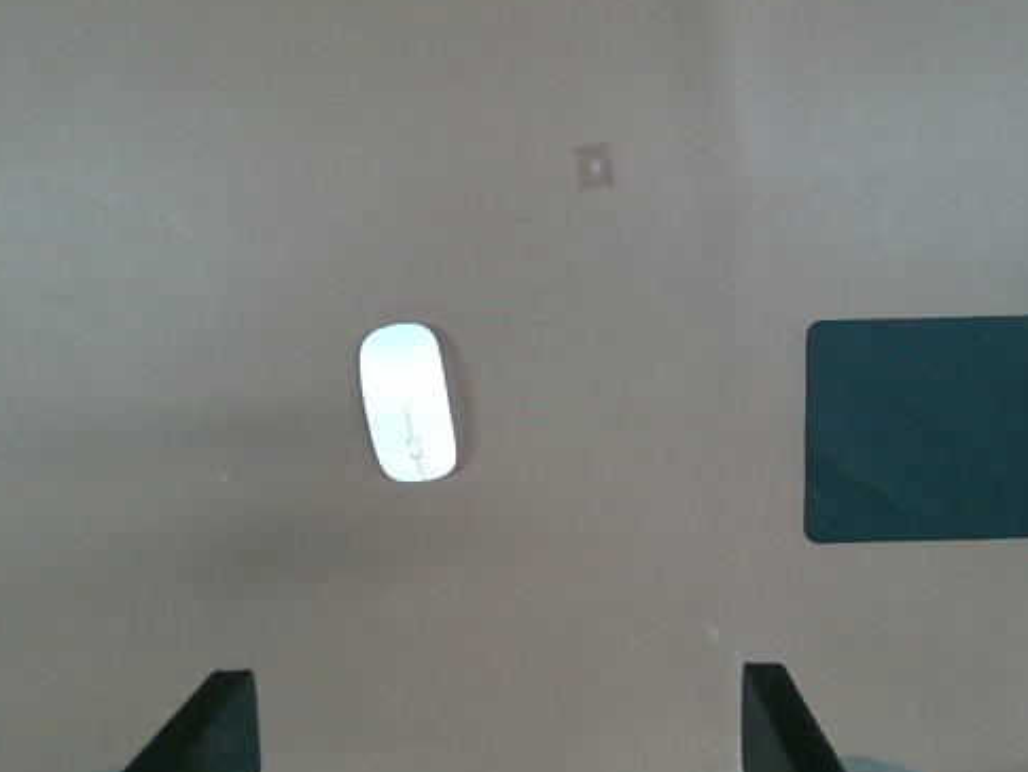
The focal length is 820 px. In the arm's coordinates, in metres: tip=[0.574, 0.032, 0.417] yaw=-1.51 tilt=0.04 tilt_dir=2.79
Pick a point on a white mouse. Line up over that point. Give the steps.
White mouse: at (405, 395)
Going straight down, the gripper lands at: (552, 382)
Gap right in the picture ~ -0.104 m
Gap up in the picture ~ -0.006 m
Picture right, in the arm's axes = (cos(yaw), sin(yaw)) = (cos(-1.51), sin(-1.51)) = (0.061, -0.998)
Picture up, in the arm's axes = (-sin(yaw), cos(yaw)) = (0.998, 0.061)
Move = gap right * picture right + gap up * picture up = -0.104 * (0.061, -0.998) + (-0.006) * (0.998, 0.061) = (-0.012, 0.103) m
New position = tip + move = (0.574, 0.032) + (-0.012, 0.103) = (0.562, 0.135) m
Distance to move = sqrt((-0.012)**2 + 0.103**2) = 0.104 m
Already lined up (within 0.02 m)? 0.104 >= 0.02, so no
